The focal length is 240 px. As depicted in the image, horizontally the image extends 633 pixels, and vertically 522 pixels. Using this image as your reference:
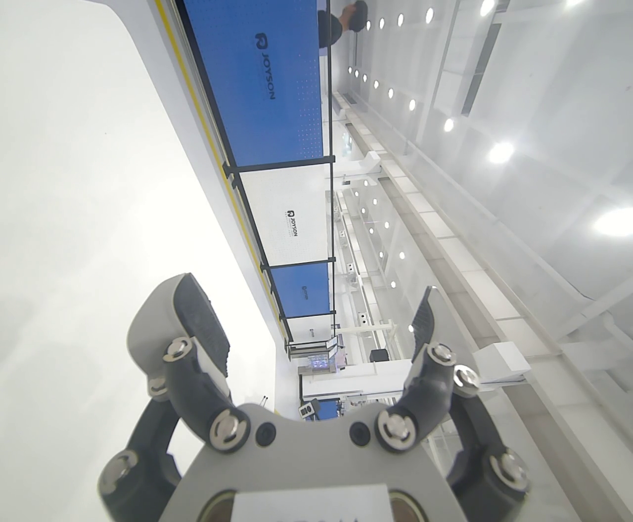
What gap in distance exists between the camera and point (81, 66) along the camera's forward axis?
21.3cm

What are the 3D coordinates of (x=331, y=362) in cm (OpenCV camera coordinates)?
(37.0, 164.9, 424.3)

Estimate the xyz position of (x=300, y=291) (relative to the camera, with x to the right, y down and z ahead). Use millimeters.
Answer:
(-149, 240, 3242)

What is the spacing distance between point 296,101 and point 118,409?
2400 mm

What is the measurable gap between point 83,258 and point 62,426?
5.61 inches

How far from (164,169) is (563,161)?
3400 mm

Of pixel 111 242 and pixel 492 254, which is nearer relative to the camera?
pixel 111 242

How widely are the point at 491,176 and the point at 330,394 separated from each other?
407.8cm

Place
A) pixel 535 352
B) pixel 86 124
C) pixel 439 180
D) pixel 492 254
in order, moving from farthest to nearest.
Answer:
pixel 439 180, pixel 492 254, pixel 535 352, pixel 86 124

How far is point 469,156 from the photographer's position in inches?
129.26

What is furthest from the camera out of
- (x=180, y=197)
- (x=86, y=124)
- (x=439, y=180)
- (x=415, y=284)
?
(x=415, y=284)

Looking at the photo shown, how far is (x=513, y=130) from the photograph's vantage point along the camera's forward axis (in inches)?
101.68

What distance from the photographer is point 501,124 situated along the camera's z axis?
8.939ft

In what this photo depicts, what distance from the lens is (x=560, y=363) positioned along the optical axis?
7.924ft

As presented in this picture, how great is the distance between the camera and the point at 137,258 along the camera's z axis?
0.899ft

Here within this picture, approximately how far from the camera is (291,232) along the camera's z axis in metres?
2.650

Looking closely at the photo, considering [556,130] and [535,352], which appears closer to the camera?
[556,130]

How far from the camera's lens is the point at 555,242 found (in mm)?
2347

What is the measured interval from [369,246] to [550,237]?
390.0 centimetres

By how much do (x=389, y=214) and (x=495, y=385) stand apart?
3804 mm

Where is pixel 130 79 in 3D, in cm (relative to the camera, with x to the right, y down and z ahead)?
(-23.8, -25.7, 28.5)

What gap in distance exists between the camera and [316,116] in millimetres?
2048

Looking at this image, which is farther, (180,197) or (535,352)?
(535,352)
